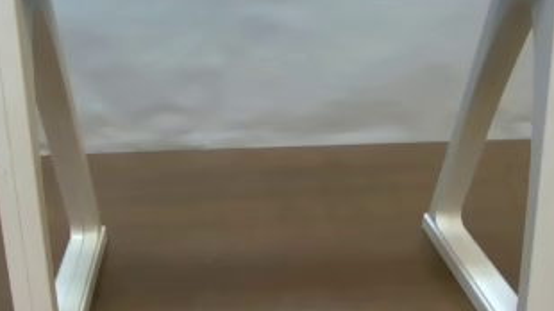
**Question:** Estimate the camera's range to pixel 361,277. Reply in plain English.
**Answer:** The distance between the lens and pixel 361,277 is 42.6 centimeters.

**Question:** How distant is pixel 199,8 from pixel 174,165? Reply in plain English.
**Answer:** The actual distance between pixel 174,165 and pixel 199,8 is close to 15.4 centimeters.

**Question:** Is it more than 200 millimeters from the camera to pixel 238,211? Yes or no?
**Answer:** yes

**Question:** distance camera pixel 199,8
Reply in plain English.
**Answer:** Pixel 199,8 sits 57.9 centimeters from the camera.

